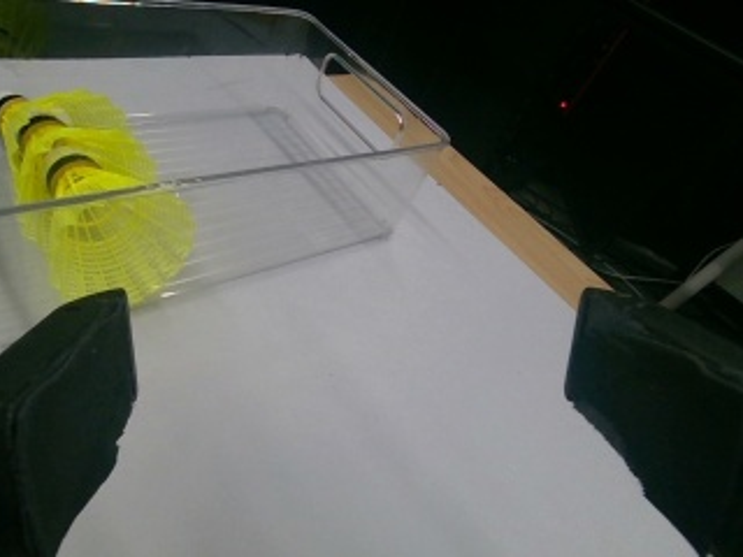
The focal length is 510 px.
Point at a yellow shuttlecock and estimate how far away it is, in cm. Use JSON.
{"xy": [117, 240], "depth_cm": 19.9}
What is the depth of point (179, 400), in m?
0.218
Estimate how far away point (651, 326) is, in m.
0.076
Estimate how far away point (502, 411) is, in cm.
27.1
